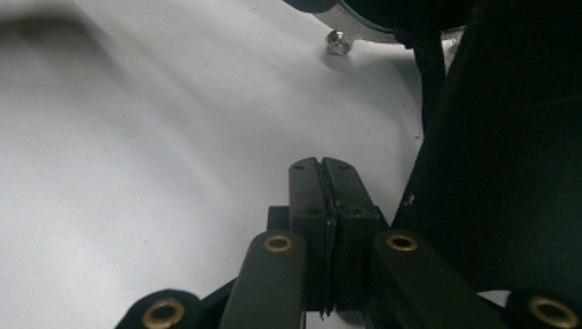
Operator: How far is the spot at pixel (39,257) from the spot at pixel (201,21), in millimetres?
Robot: 122 mm.
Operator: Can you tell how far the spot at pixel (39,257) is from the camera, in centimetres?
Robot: 10.6 cm.
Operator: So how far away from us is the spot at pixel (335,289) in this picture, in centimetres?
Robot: 7.5 cm.
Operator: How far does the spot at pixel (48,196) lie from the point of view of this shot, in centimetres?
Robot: 11.7 cm.
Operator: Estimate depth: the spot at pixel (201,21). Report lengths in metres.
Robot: 0.170 m.
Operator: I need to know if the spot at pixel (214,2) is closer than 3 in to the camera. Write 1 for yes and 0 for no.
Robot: 0
